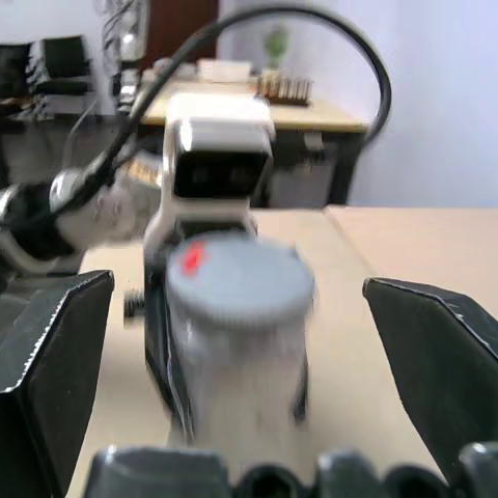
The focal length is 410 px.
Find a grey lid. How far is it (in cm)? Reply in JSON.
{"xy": [231, 279], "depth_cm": 12.5}
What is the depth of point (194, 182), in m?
0.186
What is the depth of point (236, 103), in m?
0.184
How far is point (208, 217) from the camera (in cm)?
20.4
